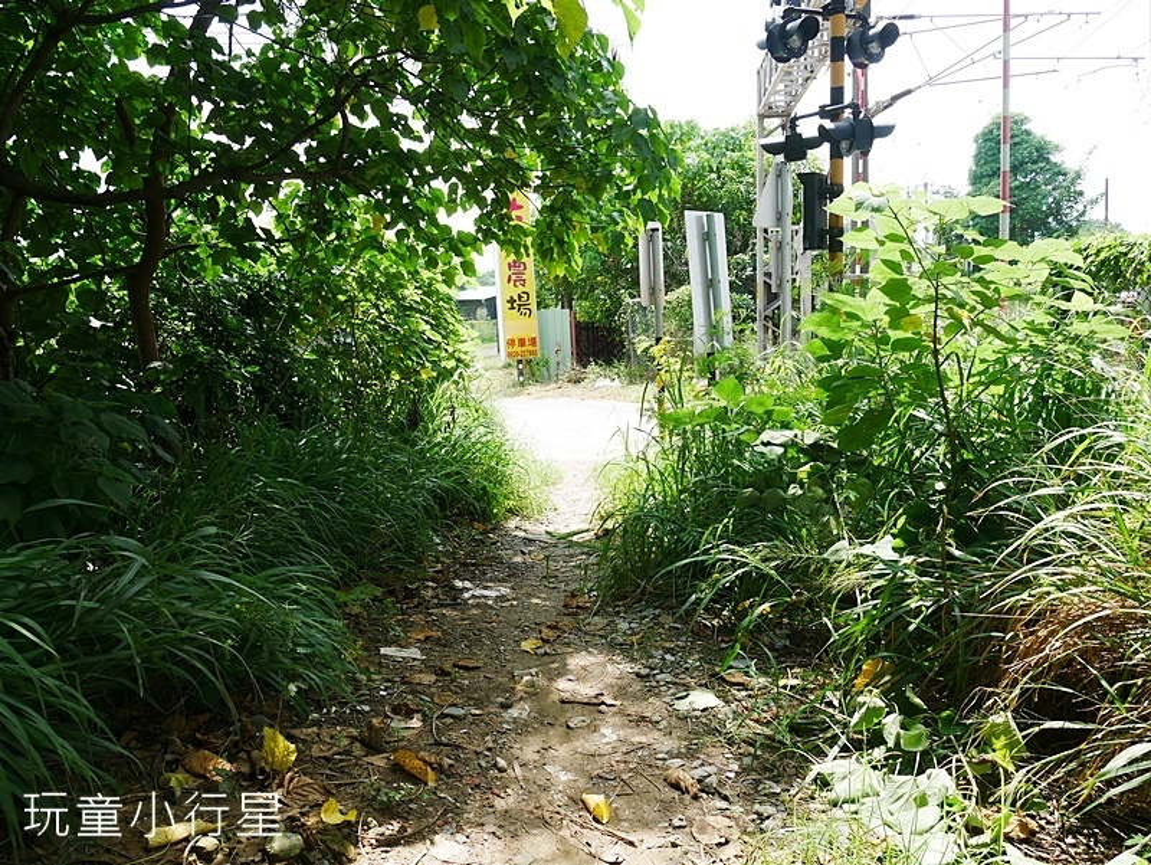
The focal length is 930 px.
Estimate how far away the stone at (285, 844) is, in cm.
253.6
